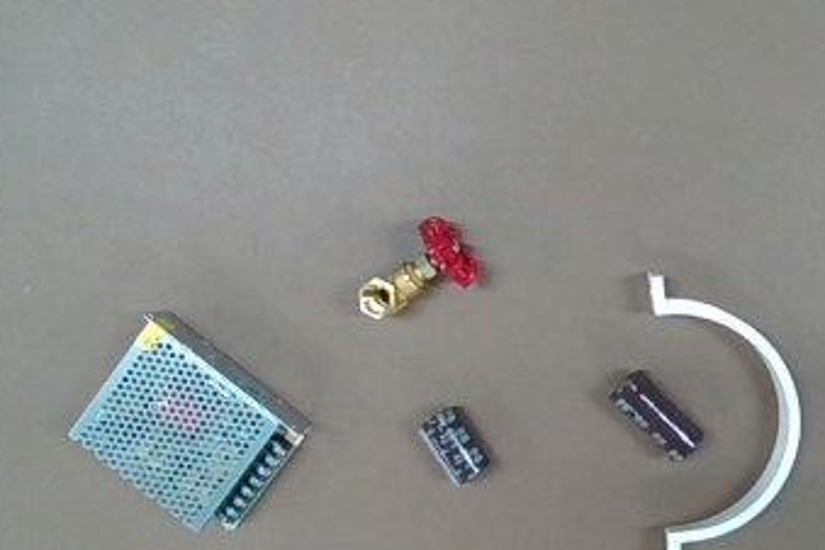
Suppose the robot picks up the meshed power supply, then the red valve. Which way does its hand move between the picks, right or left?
right
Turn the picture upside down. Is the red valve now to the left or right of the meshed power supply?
left
